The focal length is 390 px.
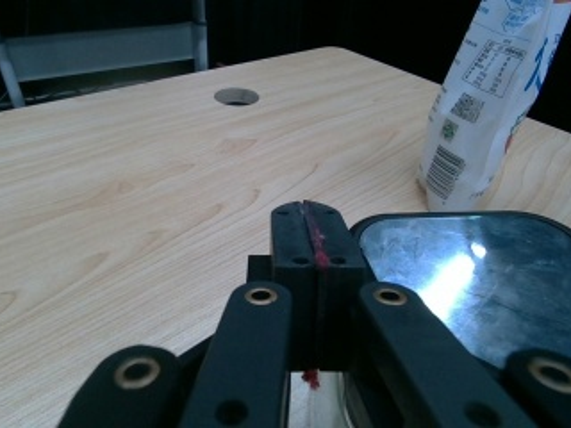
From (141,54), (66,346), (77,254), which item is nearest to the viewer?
(66,346)

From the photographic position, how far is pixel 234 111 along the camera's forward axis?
0.39 metres

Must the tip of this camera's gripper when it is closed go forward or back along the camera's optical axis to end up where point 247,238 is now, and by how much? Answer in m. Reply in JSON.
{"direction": "forward", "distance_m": 0.138}

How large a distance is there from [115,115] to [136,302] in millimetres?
231

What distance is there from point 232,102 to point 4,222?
0.25m

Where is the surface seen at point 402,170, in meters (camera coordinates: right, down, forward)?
(0.099, -0.037, 0.337)

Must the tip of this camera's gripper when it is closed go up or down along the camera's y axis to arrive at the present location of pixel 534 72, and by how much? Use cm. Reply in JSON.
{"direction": "up", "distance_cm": 8.9}

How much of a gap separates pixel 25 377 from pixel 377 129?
346mm

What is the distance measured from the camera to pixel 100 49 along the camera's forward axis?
1.41 metres

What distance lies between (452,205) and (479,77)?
85 mm

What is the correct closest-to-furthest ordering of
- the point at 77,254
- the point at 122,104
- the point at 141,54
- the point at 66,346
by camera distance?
the point at 66,346, the point at 77,254, the point at 122,104, the point at 141,54

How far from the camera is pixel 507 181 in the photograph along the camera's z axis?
0.34m

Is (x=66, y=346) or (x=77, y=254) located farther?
(x=77, y=254)

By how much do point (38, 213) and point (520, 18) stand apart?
12.62 inches

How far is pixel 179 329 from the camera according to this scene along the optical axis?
0.20 metres

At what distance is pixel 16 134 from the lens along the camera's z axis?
0.32 metres

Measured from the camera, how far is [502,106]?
0.24 metres

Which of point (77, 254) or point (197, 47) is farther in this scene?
point (197, 47)

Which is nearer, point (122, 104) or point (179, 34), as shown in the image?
point (122, 104)

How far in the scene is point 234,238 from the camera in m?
0.25

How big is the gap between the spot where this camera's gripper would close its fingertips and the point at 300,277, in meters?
0.04

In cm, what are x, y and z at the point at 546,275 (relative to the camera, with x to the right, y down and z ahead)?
(6.6, 1.6, 10.1)

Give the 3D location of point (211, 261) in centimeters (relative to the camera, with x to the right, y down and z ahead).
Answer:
(-4.5, 2.9, 23.3)

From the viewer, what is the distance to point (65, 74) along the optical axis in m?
1.38

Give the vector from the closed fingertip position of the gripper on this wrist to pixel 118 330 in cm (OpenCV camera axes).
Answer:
(-8.7, 5.1, 7.6)

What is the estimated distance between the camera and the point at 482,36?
253 mm

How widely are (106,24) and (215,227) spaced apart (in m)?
1.54
